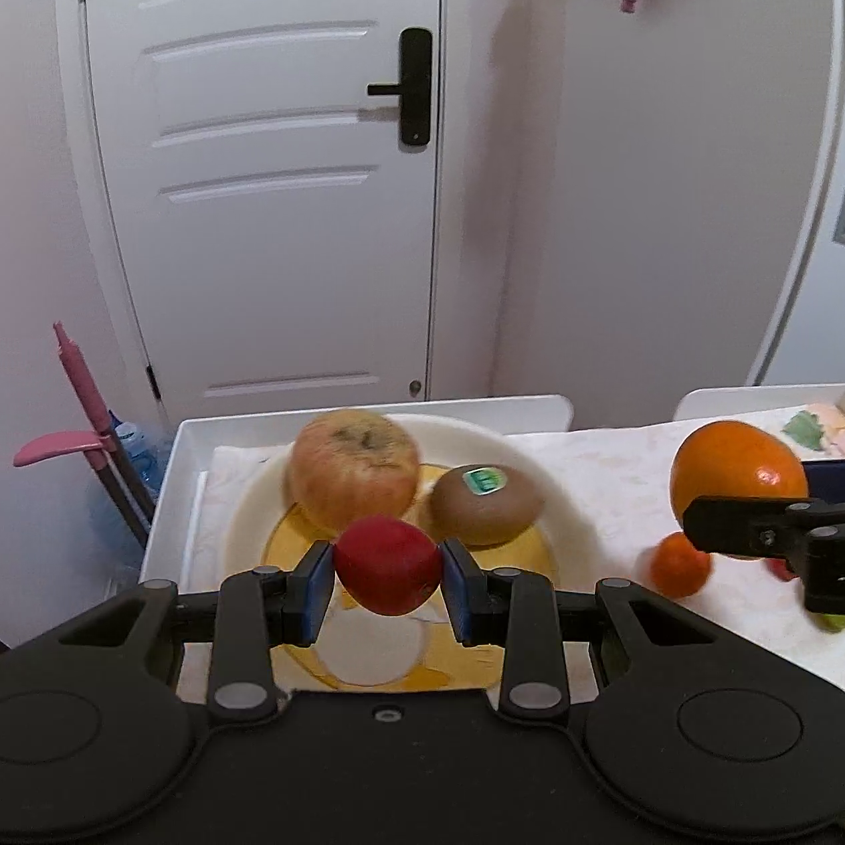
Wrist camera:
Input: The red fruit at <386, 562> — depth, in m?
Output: 0.138 meters.
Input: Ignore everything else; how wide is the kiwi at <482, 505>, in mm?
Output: 45 millimeters.
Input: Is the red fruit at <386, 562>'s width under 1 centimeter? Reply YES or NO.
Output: NO.
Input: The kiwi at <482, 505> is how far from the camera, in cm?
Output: 25.8 centimeters.
